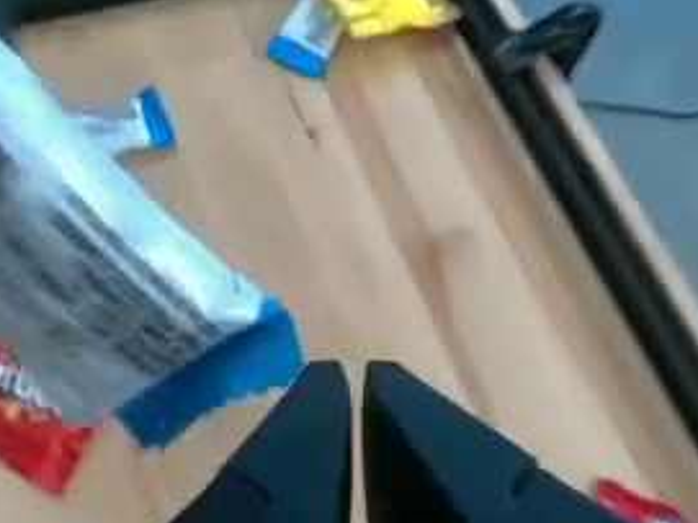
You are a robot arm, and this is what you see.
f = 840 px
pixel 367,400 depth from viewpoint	0.10 m.
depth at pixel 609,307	0.44 m.
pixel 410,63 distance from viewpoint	0.49 m.
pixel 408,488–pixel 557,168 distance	0.40 m.
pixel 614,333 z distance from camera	0.43 m.
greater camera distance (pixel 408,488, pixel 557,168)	Pixel 557,168.
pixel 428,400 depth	0.09 m.
